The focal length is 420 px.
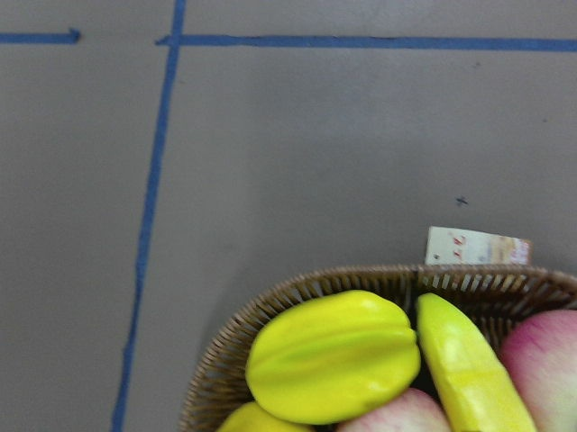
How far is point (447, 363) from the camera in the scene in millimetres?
228

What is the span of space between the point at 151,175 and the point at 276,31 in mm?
155

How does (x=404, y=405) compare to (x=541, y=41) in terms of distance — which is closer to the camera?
(x=404, y=405)

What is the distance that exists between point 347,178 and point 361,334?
0.128m

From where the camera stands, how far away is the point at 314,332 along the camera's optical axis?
0.797 feet

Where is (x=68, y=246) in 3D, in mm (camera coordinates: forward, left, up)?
(339, 180, -26)

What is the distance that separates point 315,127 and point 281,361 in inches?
7.02

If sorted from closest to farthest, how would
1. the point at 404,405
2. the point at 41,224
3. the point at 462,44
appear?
1. the point at 404,405
2. the point at 462,44
3. the point at 41,224

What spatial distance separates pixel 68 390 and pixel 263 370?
0.594ft

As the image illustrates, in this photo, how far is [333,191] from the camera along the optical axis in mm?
319

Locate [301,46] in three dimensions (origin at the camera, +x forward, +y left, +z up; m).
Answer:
(0.338, -0.010, 0.137)

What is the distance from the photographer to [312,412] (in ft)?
0.771

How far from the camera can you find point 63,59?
0.363m

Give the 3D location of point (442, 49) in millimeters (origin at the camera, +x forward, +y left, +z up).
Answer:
(323, -118, 128)

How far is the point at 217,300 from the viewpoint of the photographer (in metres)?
0.318

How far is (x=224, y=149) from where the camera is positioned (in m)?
0.333

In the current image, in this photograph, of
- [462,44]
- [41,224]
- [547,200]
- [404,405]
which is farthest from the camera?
[41,224]

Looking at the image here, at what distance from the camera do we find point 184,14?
0.354 meters

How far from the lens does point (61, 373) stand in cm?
32.5

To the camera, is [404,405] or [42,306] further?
[42,306]

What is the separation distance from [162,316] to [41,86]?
22.8 centimetres

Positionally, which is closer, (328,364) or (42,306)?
(328,364)

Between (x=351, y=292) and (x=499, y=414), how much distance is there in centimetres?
10.1
